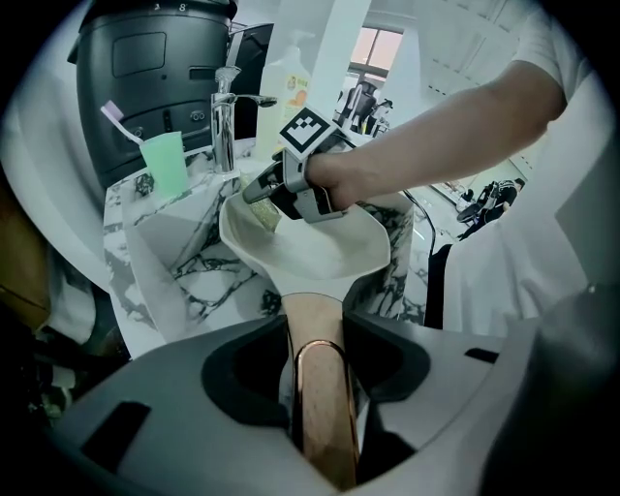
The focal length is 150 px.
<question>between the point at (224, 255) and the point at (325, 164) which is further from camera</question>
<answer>The point at (224, 255)</answer>
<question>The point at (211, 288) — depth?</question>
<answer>0.240 metres</answer>
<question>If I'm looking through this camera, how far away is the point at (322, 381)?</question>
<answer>0.067 metres</answer>
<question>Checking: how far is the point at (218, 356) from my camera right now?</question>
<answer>0.041 metres</answer>
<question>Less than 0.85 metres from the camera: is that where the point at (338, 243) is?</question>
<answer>Yep</answer>
